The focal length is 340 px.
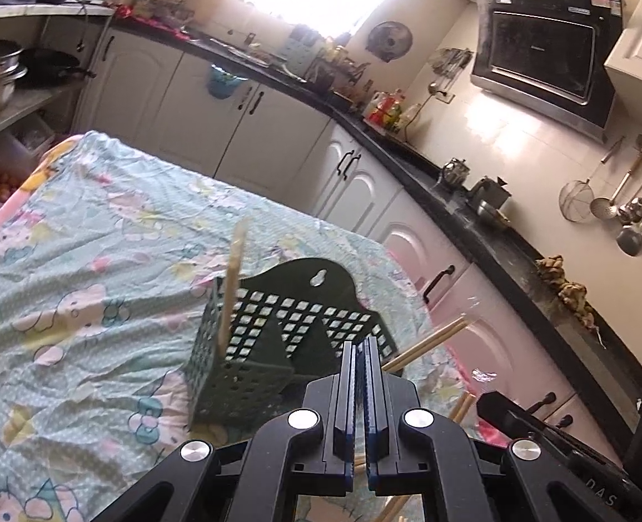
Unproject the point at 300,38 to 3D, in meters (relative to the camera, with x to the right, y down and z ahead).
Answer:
(-0.159, -1.383, 1.813)

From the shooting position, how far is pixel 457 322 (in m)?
0.28

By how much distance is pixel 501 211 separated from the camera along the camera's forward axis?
1302 mm

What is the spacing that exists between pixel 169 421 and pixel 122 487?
81 mm

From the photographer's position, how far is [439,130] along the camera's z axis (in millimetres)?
1773

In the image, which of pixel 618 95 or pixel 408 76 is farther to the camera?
pixel 408 76

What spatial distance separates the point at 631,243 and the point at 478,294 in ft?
2.25

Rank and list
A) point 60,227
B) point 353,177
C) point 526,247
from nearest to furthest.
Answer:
point 60,227 < point 526,247 < point 353,177

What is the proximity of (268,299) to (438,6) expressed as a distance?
8.196 feet

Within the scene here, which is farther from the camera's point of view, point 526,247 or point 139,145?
point 139,145

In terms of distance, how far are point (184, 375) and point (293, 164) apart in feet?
5.24

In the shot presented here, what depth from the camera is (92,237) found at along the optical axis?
37.1 cm

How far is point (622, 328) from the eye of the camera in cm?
76.0

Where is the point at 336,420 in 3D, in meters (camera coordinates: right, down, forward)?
(0.003, 0.041, 0.081)

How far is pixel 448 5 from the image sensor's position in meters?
1.80

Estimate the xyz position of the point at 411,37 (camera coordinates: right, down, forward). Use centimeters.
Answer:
(57.2, -152.3, 190.7)

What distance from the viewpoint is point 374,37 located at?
1879 mm

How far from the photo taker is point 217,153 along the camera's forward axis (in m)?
1.64

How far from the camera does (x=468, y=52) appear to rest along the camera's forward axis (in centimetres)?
169.7

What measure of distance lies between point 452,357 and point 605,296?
2.419ft

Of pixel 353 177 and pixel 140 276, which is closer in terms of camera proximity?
pixel 140 276

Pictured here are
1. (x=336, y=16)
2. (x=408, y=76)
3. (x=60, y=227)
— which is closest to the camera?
(x=60, y=227)

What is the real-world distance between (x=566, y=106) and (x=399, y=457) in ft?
4.88
